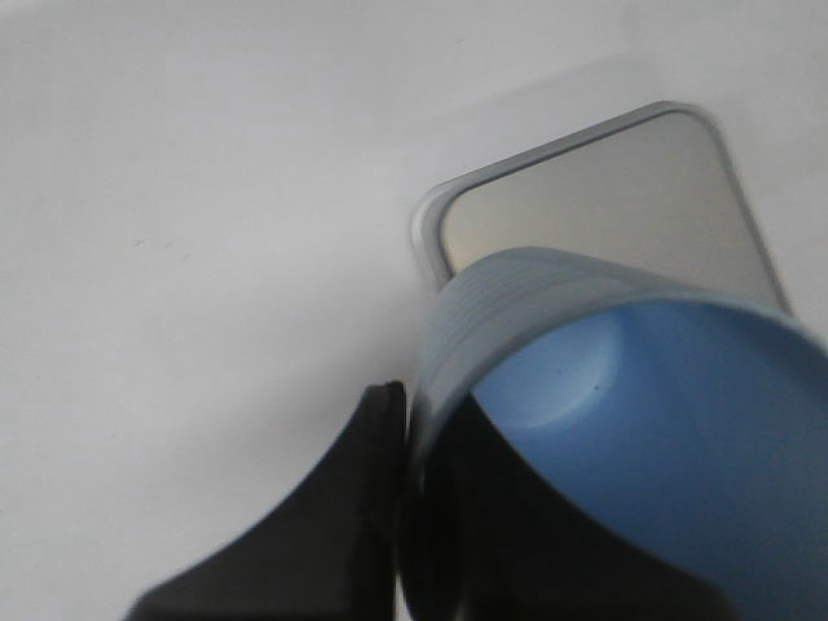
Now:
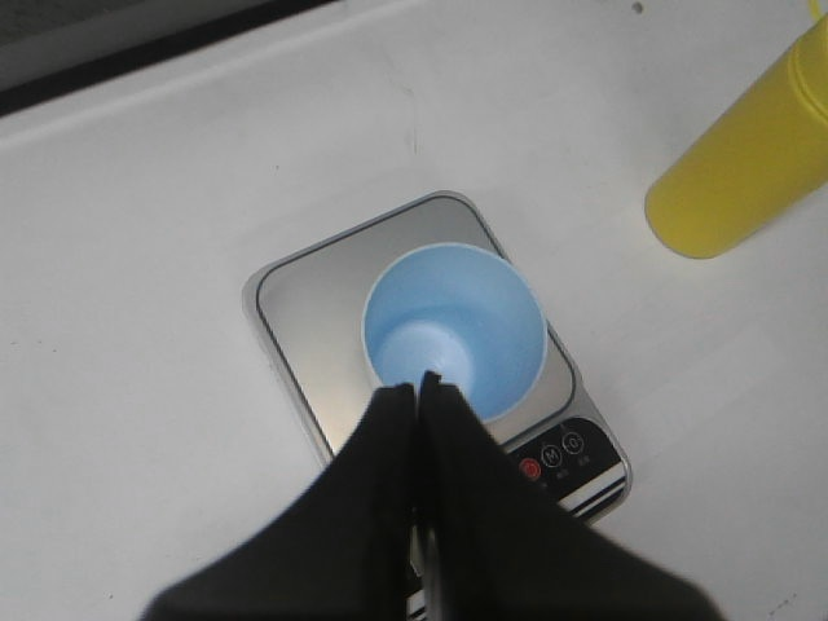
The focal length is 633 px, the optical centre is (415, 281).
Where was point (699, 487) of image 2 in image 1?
out of view
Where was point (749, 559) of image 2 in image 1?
out of view
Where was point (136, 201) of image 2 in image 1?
[283, 70]
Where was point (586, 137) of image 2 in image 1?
out of view
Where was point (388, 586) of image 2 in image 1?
on the gripper
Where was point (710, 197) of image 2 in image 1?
out of view
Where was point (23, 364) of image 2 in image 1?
[152, 269]
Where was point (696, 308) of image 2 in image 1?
out of view
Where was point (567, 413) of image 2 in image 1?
hidden
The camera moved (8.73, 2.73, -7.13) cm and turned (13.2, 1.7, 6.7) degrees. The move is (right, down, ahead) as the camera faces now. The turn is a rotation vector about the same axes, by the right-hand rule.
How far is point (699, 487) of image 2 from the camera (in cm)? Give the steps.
In image 1: out of view, so can't triangulate
Depth by eye ≈ 36.4 cm
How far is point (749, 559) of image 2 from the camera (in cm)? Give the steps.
In image 1: out of view, so can't triangulate
Depth by eye ≈ 35.4 cm
